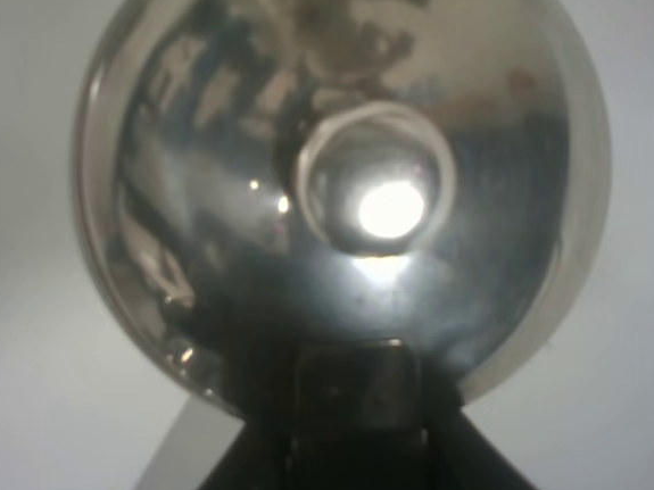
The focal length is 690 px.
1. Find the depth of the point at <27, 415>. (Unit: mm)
About 287 millimeters.
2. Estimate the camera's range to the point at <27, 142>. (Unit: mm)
Close to 206 millimeters.
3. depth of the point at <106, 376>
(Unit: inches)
Estimated at 12.1 inches.
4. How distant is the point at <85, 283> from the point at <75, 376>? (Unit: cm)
Estimated: 5.4 centimeters.
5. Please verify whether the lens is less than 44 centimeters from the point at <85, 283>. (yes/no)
yes
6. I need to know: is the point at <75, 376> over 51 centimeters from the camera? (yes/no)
no
